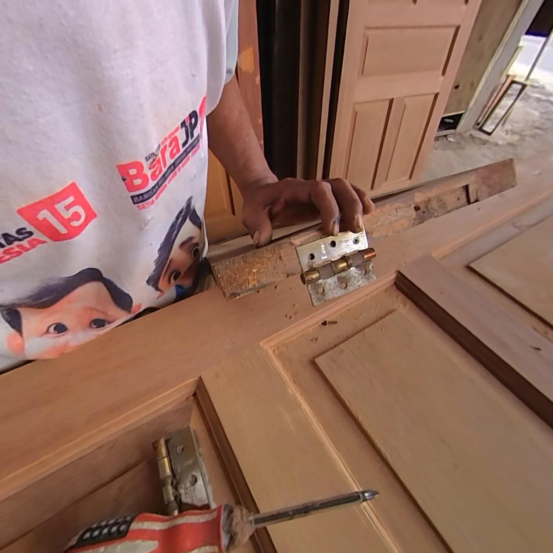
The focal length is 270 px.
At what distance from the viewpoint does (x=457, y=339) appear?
32.5 centimetres

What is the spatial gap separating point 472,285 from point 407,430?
22.5cm

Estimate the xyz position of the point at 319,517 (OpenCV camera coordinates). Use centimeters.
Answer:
(3.2, 18.3, 20.6)

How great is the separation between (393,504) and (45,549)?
26.2 centimetres

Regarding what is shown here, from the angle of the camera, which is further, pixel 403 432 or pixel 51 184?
pixel 403 432

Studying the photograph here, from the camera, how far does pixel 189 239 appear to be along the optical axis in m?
0.317

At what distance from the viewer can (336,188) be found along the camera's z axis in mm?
263

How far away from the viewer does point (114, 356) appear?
11.05 inches

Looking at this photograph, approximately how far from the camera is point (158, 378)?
0.879 ft

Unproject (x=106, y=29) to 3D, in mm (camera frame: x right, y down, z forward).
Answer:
(-78, -113, 124)

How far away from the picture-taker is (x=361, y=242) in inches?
10.63

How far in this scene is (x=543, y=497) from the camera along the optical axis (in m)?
0.230

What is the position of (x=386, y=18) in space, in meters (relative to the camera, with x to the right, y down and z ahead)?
(0.508, -1.187, 1.247)

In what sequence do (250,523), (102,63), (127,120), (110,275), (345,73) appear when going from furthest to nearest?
1. (345,73)
2. (110,275)
3. (250,523)
4. (127,120)
5. (102,63)

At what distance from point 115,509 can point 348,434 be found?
0.199 m

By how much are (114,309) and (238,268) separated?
0.401ft

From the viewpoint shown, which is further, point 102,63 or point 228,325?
point 228,325

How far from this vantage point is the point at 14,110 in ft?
0.391

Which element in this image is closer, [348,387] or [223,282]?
[223,282]

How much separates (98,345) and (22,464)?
10.5cm

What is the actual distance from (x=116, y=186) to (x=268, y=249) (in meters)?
0.125

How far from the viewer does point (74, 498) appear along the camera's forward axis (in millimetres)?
219

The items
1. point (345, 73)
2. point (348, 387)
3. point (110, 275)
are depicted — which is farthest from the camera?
point (345, 73)
